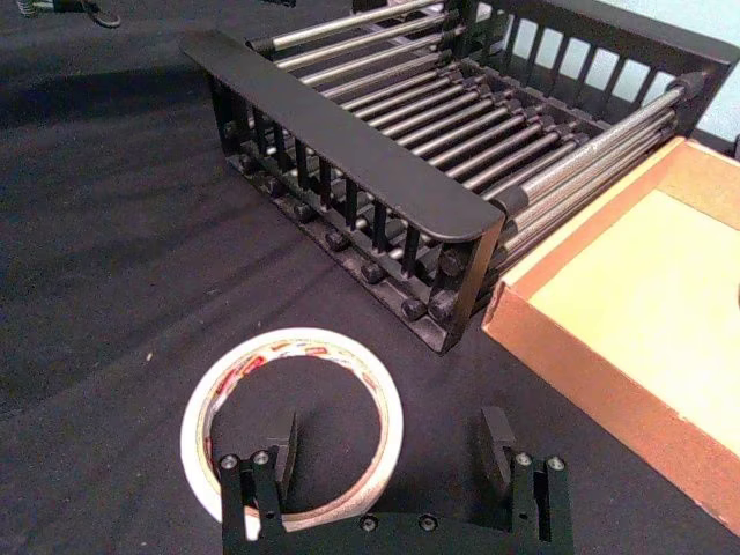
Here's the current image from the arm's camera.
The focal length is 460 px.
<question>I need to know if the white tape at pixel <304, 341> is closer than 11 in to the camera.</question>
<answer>yes</answer>
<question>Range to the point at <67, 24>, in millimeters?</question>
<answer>485 mm from the camera.</answer>
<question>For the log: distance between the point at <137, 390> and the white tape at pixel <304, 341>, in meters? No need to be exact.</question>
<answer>They're about 0.08 m apart.</answer>
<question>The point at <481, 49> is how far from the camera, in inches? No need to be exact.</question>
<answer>Roughly 17 in from the viewpoint.</answer>
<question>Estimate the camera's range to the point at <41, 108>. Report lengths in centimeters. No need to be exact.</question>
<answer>Around 37 cm.</answer>
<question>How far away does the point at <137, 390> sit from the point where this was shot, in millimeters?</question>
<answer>Approximately 210 mm.</answer>
